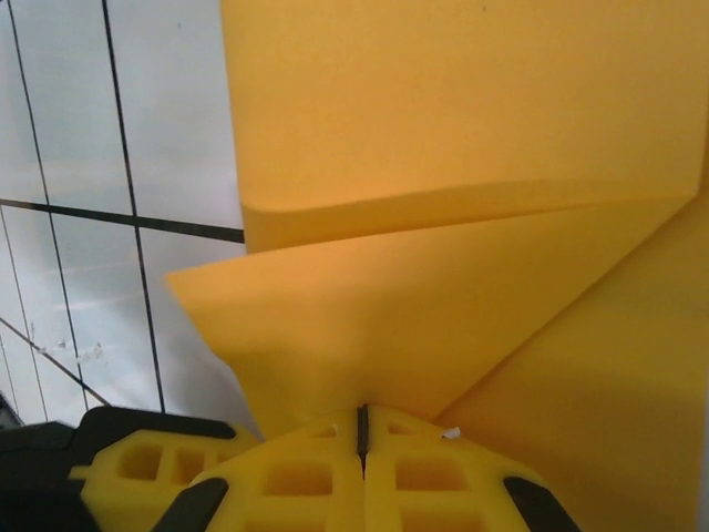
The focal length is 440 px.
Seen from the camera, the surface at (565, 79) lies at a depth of 2.5 in.
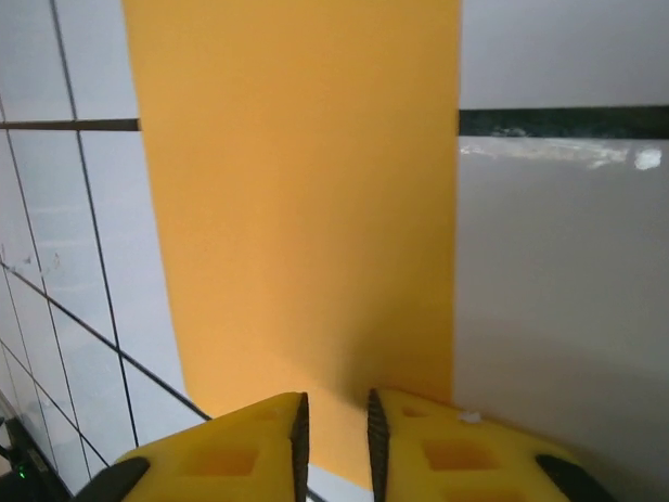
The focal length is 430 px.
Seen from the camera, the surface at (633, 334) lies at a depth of 2.3 in.
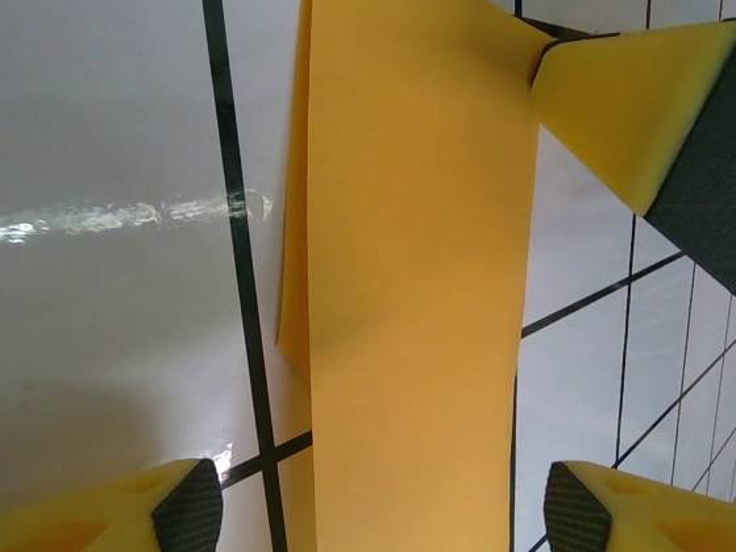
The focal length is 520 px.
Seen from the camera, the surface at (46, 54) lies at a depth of 3.1 in.
